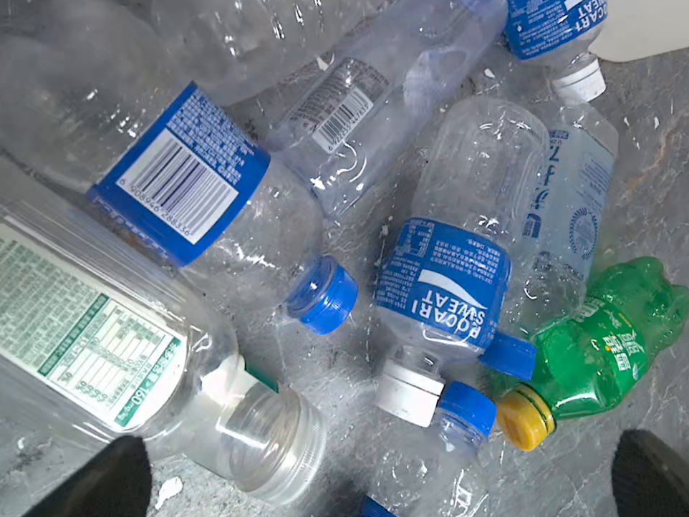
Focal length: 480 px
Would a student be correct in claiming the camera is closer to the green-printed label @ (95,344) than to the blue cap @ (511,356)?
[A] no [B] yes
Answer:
[B] yes
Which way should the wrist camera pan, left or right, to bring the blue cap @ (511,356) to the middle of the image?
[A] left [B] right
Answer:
[B] right
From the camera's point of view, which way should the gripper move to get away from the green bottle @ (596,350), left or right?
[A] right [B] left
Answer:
[B] left
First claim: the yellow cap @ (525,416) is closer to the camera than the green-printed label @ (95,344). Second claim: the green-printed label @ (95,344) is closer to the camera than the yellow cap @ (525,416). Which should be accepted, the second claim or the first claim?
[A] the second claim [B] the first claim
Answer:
[A] the second claim
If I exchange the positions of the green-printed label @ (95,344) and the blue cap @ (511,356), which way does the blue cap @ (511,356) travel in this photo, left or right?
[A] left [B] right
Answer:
[A] left
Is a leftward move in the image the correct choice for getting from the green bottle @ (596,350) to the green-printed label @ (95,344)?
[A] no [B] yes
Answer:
[B] yes
